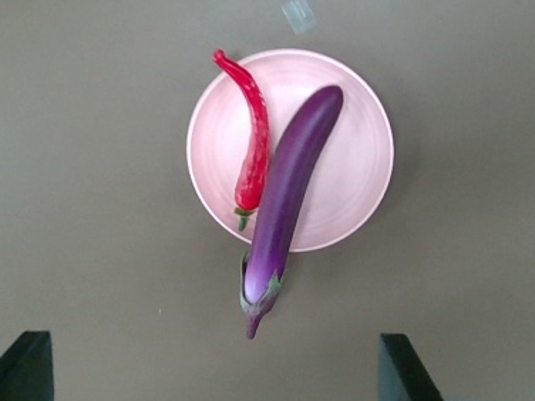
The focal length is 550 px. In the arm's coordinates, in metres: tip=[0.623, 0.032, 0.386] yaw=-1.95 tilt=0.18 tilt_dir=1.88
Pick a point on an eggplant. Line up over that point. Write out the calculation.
Eggplant: pixel (309, 130)
Spot straight below the gripper: (294, 126)
Gap right in the picture ≈ 0.013 m
Gap up in the picture ≈ -0.003 m
Picture right, in the arm's axes = (cos(yaw), sin(yaw)) = (cos(-1.95), sin(-1.95)) = (-0.370, -0.929)
Picture up, in the arm's axes = (-sin(yaw), cos(yaw)) = (0.929, -0.370)
Move = gap right × picture right + gap up × picture up = 0.013 × (-0.370, -0.929) + (-0.003) × (0.929, -0.370) = (-0.008, -0.011) m
New position = tip + move = (0.623, 0.032) + (-0.008, -0.011) = (0.615, 0.021) m
Length of the move = √((-0.008)² + (-0.011)²) = 0.014 m
Lined up before the move (within 0.02 m)? 0.014 < 0.02, so yes
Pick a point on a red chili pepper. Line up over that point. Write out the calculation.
Red chili pepper: pixel (252, 179)
Spot straight below the gripper: (294, 126)
Gap right in the picture ≈ -0.042 m
Gap up in the picture ≈ -0.054 m
Picture right, in the arm's axes = (cos(yaw), sin(yaw)) = (cos(-1.95), sin(-1.95)) = (-0.370, -0.929)
Picture up, in the arm's axes = (-sin(yaw), cos(yaw)) = (0.929, -0.370)
Move = gap right × picture right + gap up × picture up = -0.042 × (-0.370, -0.929) + (-0.054) × (0.929, -0.370) = (-0.035, 0.059) m
New position = tip + move = (0.623, 0.032) + (-0.035, 0.059) = (0.588, 0.091) m
Length of the move = √((-0.035)² + 0.059²) = 0.069 m
Lined up before the move (within 0.02 m)? 0.069 ≥ 0.02, so no
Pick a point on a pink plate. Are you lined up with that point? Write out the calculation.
Pink plate: pixel (350, 179)
Spot straight below the gripper: (294, 126)
Gap right in the picture ≈ 0.053 m
Gap up in the picture ≈ -0.057 m
Picture right, in the arm's axes = (cos(yaw), sin(yaw)) = (cos(-1.95), sin(-1.95)) = (-0.370, -0.929)
Picture up, in the arm's axes = (-sin(yaw), cos(yaw)) = (0.929, -0.370)
Move = gap right × picture right + gap up × picture up = 0.053 × (-0.370, -0.929) + (-0.057) × (0.929, -0.370) = (-0.073, -0.028) m
New position = tip + move = (0.623, 0.032) + (-0.073, -0.028) = (0.550, 0.004) m
Length of the move = √((-0.073)² + (-0.028)²) = 0.078 m
Lined up (within 0.02 m)? 0.078 ≥ 0.02, so no
